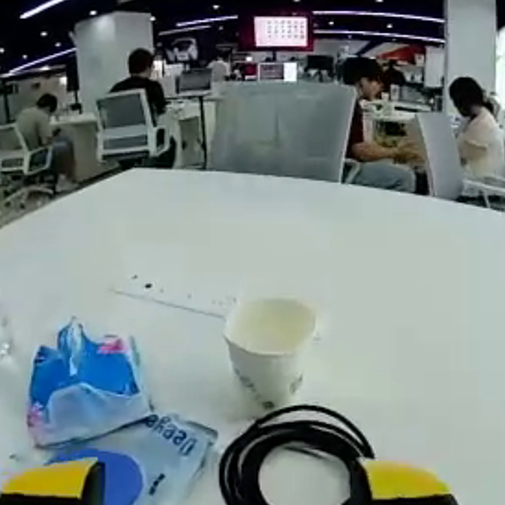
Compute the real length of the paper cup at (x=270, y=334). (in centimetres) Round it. close to 9 cm
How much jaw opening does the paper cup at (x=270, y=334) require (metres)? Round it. That'd be about 0.06 m.
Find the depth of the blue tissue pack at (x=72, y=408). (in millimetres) The depth is 280 mm.
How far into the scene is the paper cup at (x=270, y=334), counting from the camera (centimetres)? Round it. About 31 cm from the camera.
